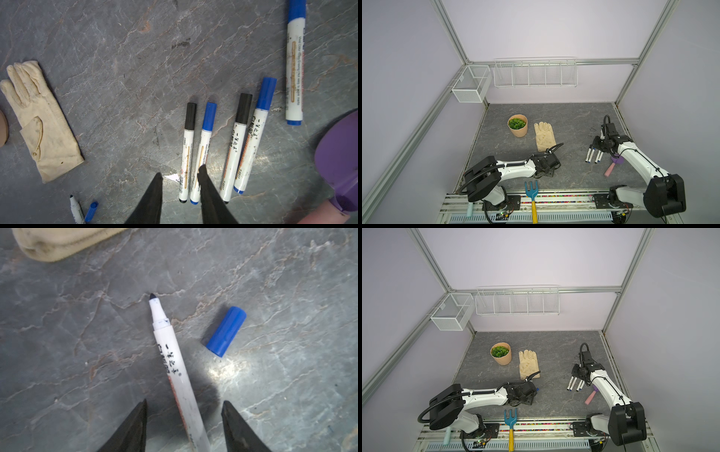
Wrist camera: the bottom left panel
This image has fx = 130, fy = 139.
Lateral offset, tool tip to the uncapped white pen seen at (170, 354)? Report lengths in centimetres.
Left by 0.6 centimetres
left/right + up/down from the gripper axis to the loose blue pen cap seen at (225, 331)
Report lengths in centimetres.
Right by 3.2 centimetres / up by 5.2 centimetres
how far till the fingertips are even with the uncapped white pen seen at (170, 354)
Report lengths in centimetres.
About 0.9 centimetres
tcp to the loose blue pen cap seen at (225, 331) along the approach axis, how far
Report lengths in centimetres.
About 1.8 centimetres
